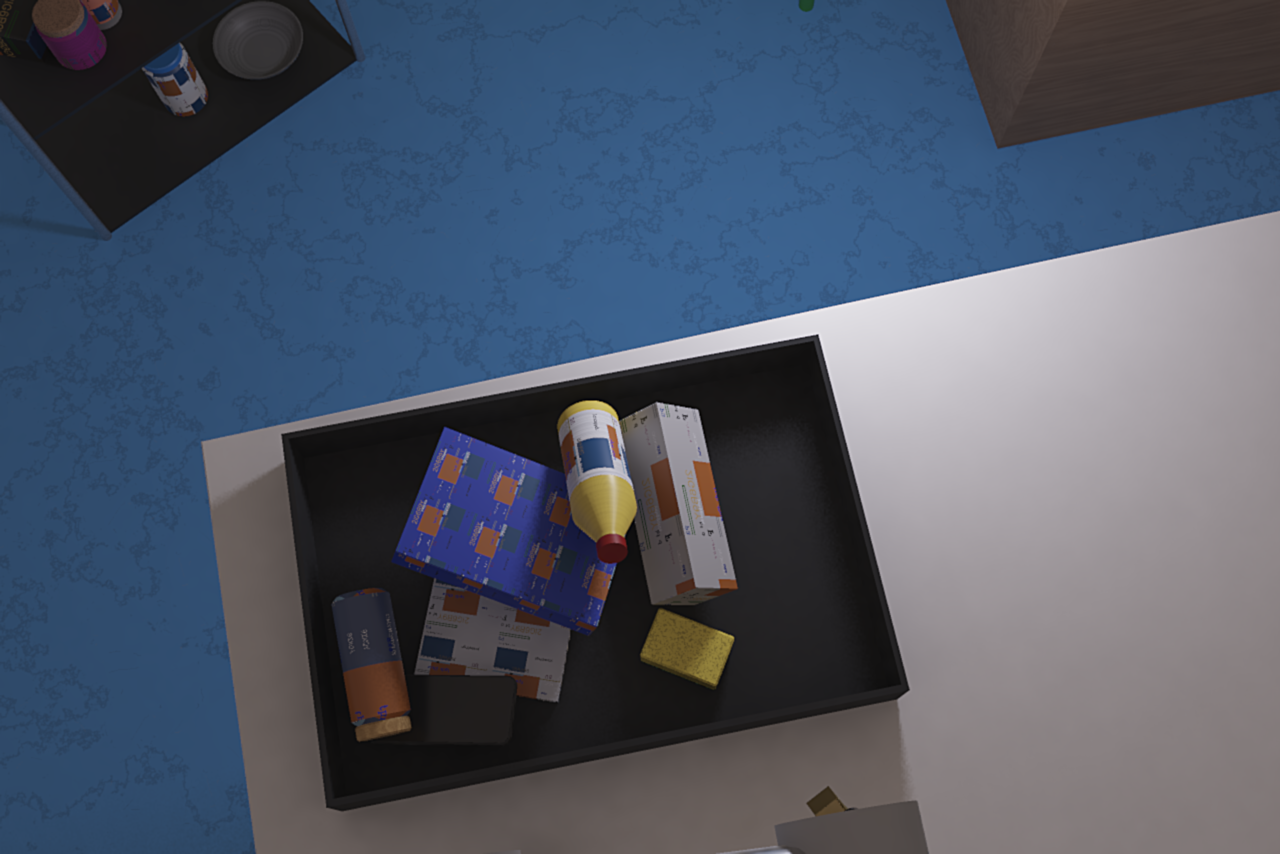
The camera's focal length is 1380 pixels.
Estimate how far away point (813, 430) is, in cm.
157.8
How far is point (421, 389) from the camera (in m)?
2.322
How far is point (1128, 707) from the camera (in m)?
1.481
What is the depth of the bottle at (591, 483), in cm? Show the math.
Physical size ~ 6.3 cm
Opposite edges: (568, 488), (629, 476)
Apparent size = sqrt((629 - 568)**2 + (488 - 476)**2) = 62 px
Depth = focal length * physical size / apparent size = 1380 * 6.3 / 62 = 140.2 cm
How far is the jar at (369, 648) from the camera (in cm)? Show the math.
Physical size ~ 14.9 cm
Opposite edges: (359, 590), (384, 736)
Apparent size = sqrt((384 - 359)**2 + (736 - 590)**2) = 148 px
Depth = focal length * physical size / apparent size = 1380 * 14.9 / 148 = 138.9 cm
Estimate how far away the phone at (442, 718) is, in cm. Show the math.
Physical size ~ 7.3 cm
Opposite edges: (442, 744), (444, 675)
Apparent size = sqrt((444 - 442)**2 + (744 - 675)**2) = 69 px
Depth = focal length * physical size / apparent size = 1380 * 7.3 / 69 = 146.0 cm
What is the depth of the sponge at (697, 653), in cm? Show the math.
Physical size ~ 8.4 cm
Opposite edges: (649, 634), (724, 664)
Apparent size = sqrt((724 - 649)**2 + (664 - 634)**2) = 81 px
Depth = focal length * physical size / apparent size = 1380 * 8.4 / 81 = 143.1 cm
